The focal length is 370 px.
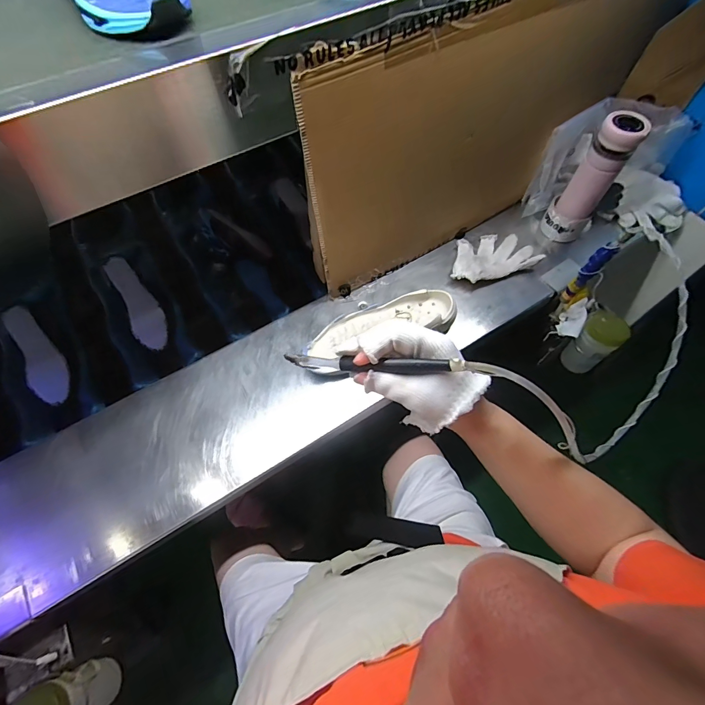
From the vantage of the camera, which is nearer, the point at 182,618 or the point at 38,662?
the point at 38,662

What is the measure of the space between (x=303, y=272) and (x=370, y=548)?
570 millimetres

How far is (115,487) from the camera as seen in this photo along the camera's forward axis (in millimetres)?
574

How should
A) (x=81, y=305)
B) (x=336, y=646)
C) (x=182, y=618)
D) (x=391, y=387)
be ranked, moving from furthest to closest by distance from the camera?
(x=182, y=618) > (x=81, y=305) > (x=391, y=387) > (x=336, y=646)

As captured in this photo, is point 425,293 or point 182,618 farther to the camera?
point 182,618

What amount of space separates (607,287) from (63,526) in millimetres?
1414

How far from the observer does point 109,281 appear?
732mm

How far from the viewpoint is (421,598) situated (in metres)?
0.234

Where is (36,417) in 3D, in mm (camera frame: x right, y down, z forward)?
(-558, 114, 661)

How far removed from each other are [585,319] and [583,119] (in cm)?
36.4

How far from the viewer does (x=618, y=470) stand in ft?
4.667

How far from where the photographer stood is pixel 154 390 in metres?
0.640

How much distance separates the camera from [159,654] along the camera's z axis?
1.109 m

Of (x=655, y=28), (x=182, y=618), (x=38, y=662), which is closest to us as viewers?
(x=38, y=662)

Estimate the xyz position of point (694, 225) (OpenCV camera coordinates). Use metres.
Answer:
(0.774, -0.286, 0.844)

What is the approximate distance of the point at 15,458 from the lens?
597 mm

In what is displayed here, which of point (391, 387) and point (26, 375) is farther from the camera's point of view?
point (26, 375)

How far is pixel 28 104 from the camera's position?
0.980ft

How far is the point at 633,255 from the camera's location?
95.1cm

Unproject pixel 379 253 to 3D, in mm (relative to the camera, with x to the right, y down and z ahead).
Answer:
(52, -191, 717)

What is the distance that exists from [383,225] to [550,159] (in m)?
0.345

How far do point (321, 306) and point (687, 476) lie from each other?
4.513ft

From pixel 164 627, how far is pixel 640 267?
5.540 feet
